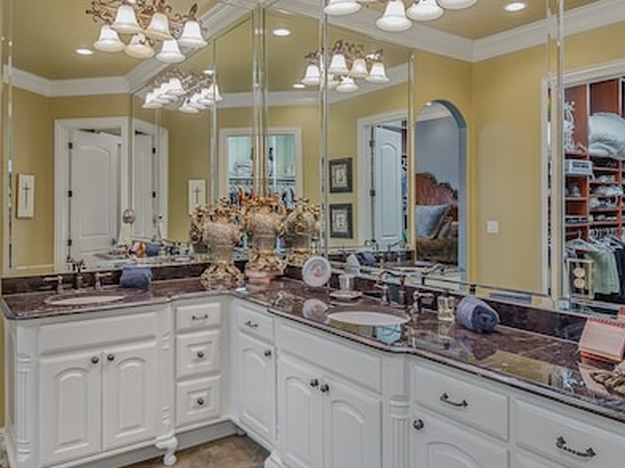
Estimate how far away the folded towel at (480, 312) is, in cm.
197.3
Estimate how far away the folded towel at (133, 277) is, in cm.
302.5
